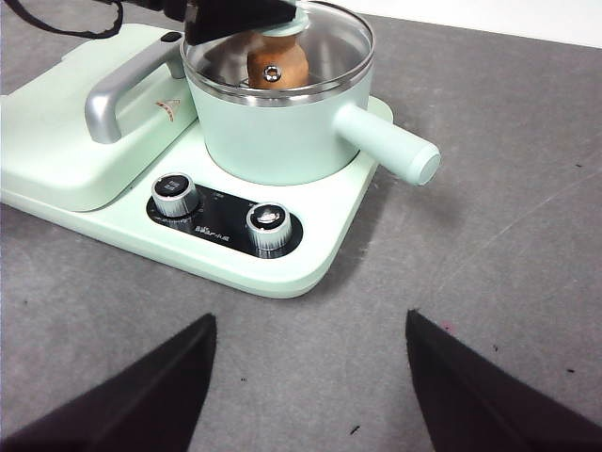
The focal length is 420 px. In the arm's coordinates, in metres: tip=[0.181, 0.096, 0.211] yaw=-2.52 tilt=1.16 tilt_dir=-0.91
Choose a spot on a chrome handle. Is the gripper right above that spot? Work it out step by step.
Chrome handle: at (101, 120)
Spot straight below the gripper: below the picture
Error right in the picture ≈ -0.172 m
Error up in the picture ≈ 0.232 m
Picture right, in the arm's axes = (cos(yaw), sin(yaw)) = (cos(-2.52), sin(-2.52)) = (-0.813, -0.582)
Picture up, in the arm's axes = (-sin(yaw), cos(yaw)) = (0.582, -0.813)
Move = error right * picture right + error up * picture up = -0.172 * (-0.813, -0.582) + 0.232 * (0.582, -0.813) = (0.275, -0.089) m
Goal = tip + move = (0.181, 0.096) + (0.275, -0.089) = (0.456, 0.007) m
Length of the move = sqrt(0.275^2 + (-0.089)^2) = 0.289 m
Lined up (within 0.02 m)? 0.289 >= 0.02, so no
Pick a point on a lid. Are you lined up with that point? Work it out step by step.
Lid: at (302, 61)
Spot straight below the gripper: below the picture
Error right in the picture ≈ -0.011 m
Error up in the picture ≈ 0.280 m
Picture right, in the arm's axes = (cos(yaw), sin(yaw)) = (cos(-2.52), sin(-2.52)) = (-0.813, -0.582)
Picture up, in the arm's axes = (-sin(yaw), cos(yaw)) = (0.582, -0.813)
Move = error right * picture right + error up * picture up = -0.011 * (-0.813, -0.582) + 0.280 * (0.582, -0.813) = (0.172, -0.221) m
Goal = tip + move = (0.181, 0.096) + (0.172, -0.221) = (0.353, -0.125) m
Length of the move = sqrt(0.172^2 + (-0.221)^2) = 0.280 m
Lined up (within 0.02 m)? 0.280 >= 0.02, so no
